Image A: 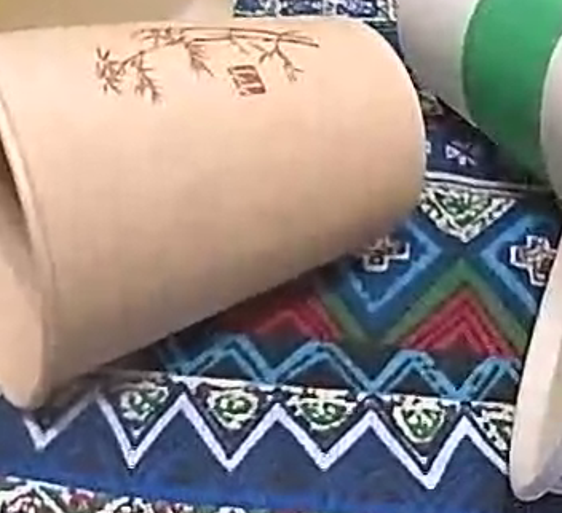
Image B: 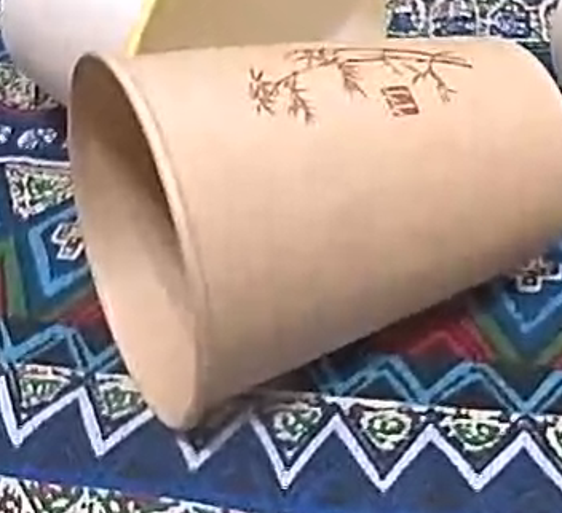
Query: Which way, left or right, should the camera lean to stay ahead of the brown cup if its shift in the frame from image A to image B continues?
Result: Right.
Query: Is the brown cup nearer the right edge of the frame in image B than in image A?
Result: Yes.
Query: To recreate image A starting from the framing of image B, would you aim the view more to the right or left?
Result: Right.
